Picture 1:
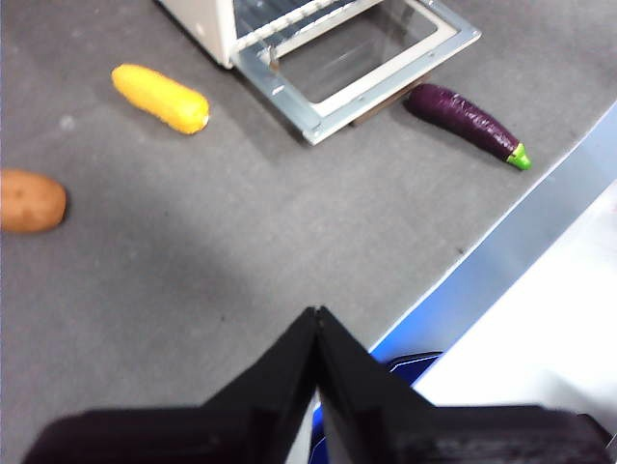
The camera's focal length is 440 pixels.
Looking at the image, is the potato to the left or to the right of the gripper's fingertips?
left
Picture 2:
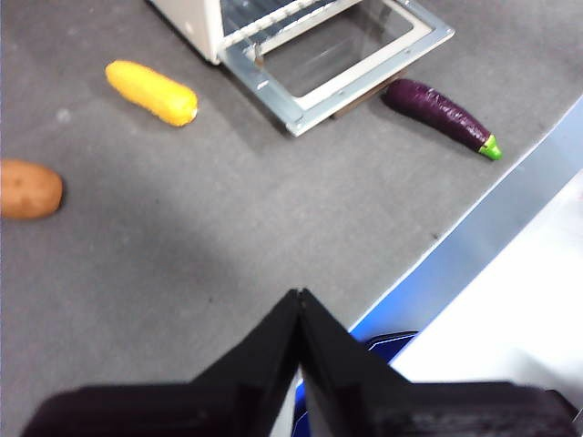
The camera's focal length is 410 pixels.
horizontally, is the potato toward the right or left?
left
